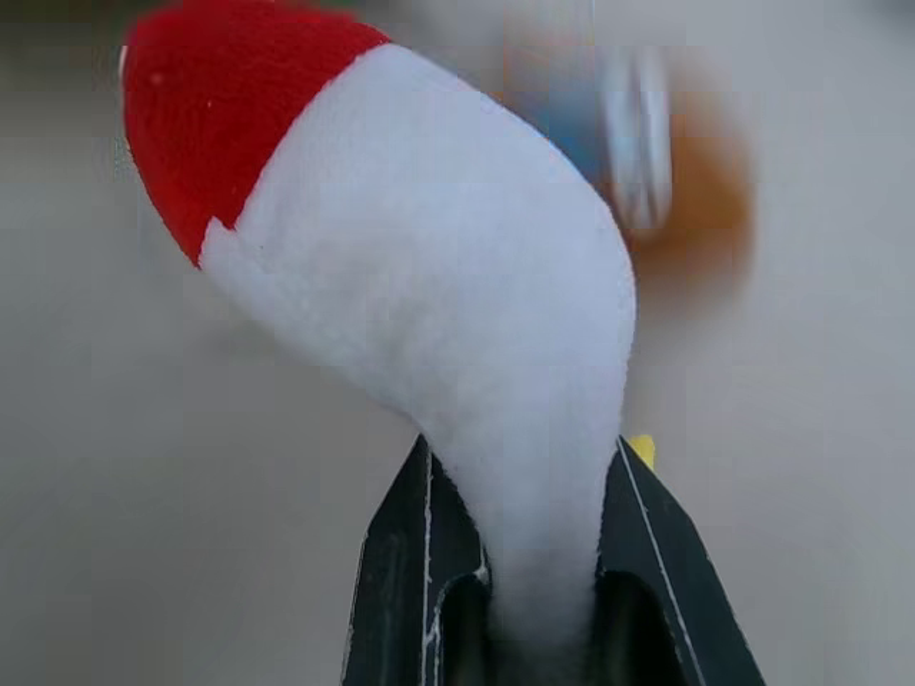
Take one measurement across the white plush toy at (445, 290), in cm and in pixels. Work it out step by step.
Actual size ~ 3.9 cm
Opposite edges: (338, 369), (590, 186)
Size in the image = sqrt((590 - 338)**2 + (369 - 186)**2) = 311 px
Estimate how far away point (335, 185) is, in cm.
6.7
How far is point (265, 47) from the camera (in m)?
0.078
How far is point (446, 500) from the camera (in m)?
0.062
